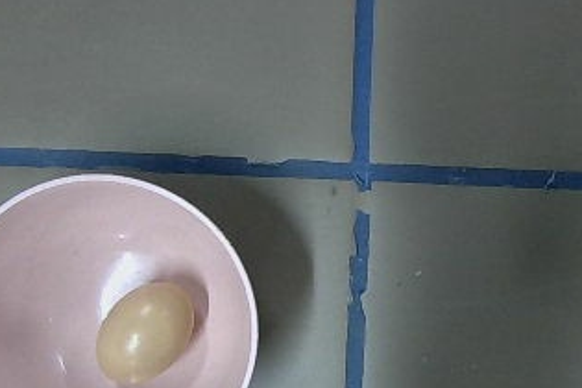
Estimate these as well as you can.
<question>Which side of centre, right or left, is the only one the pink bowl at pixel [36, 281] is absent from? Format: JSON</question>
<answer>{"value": "right"}</answer>
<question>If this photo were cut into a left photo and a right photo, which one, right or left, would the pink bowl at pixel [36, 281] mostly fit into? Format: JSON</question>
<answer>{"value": "left"}</answer>
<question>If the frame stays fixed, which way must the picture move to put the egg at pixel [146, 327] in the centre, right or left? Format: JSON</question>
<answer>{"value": "right"}</answer>
